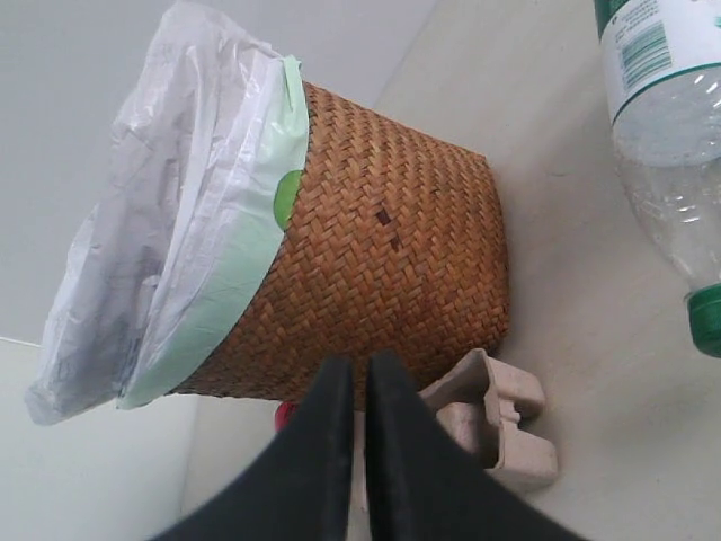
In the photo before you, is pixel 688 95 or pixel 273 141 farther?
pixel 273 141

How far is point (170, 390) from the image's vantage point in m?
0.323

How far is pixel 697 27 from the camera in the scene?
0.741 feet

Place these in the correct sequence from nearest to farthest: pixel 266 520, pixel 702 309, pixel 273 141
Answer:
pixel 266 520 → pixel 702 309 → pixel 273 141

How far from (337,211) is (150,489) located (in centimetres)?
92.8

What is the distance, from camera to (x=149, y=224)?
0.253 m

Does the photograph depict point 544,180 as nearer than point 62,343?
No

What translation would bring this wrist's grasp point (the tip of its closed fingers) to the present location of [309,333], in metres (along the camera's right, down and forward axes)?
(-0.027, 0.017, 0.193)

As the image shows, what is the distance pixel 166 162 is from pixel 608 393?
0.789 feet

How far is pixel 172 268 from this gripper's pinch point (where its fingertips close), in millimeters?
169

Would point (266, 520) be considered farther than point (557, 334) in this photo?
No

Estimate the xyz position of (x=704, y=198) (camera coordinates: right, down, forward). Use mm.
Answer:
(155, -22, 251)

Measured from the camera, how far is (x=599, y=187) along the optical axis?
324mm

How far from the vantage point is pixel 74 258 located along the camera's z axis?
0.441 metres

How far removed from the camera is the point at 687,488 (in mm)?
230

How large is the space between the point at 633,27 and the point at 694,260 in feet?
0.354

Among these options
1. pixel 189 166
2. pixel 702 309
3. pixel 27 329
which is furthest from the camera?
pixel 27 329

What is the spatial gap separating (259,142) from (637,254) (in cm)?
20.2

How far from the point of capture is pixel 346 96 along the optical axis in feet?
2.323

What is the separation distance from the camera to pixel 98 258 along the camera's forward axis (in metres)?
0.247

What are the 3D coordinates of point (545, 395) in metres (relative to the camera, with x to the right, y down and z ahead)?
(0.105, 0.083, 0.315)

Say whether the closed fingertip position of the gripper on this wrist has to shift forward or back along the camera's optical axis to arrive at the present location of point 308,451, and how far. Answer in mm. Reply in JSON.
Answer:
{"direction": "back", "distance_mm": 41}

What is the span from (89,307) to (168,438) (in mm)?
939

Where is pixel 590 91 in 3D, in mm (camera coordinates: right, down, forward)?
(147, -98, 354)

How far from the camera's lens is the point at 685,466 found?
23.4 cm

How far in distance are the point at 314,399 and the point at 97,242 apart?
188 mm

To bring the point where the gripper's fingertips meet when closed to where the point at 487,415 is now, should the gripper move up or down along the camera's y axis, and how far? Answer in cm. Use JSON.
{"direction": "down", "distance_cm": 5.3}
